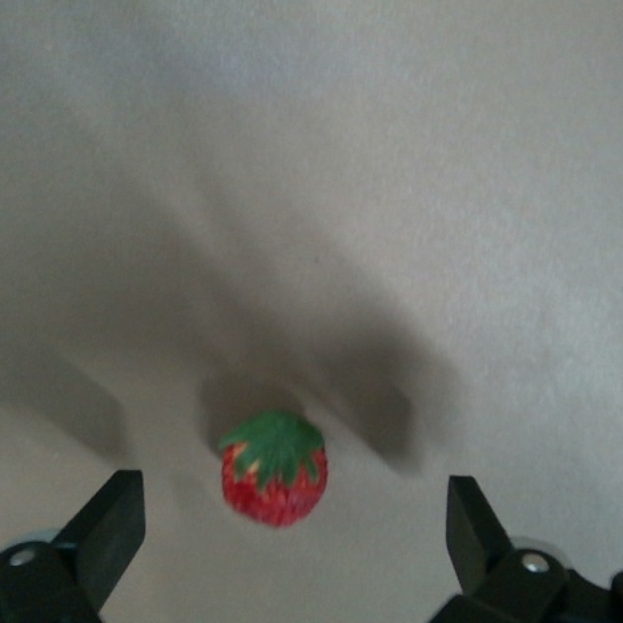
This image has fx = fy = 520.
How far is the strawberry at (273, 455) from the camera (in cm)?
14.5
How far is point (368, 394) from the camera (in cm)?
15.8
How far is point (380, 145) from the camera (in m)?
0.138
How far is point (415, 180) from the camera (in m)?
0.140
